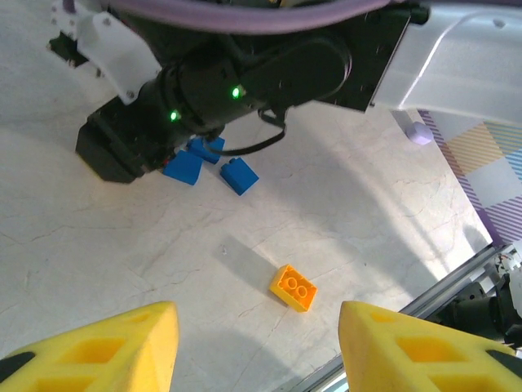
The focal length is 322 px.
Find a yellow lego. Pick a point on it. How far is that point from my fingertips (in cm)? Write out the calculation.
Where the fingertips would meet: pixel (258, 318), depth ≈ 9.3 cm
Yellow lego: pixel (293, 288), depth ≈ 36.5 cm
Ahead = object depth - fingertip depth = 36.5 - 9.3 = 27.2 cm
Right of the fingertips ≈ 4.2 cm
Down from the fingertips ≈ 6.8 cm
Distance = sqrt(ahead^2 + right^2 + down^2) = sqrt(27.2^2 + 4.2^2 + 6.8^2) = 28.3 cm
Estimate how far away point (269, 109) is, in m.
0.195
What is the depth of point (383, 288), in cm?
46.2
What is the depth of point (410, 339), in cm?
6.9
